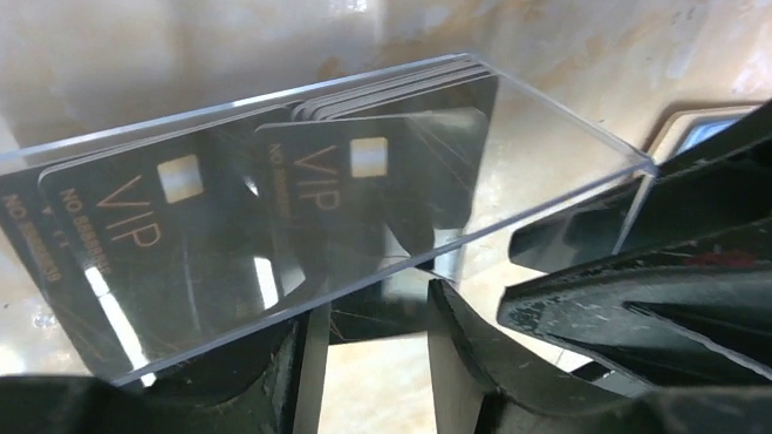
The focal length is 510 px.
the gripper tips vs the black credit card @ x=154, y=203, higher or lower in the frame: lower
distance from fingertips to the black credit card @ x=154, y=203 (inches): 2.6
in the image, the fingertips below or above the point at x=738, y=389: above
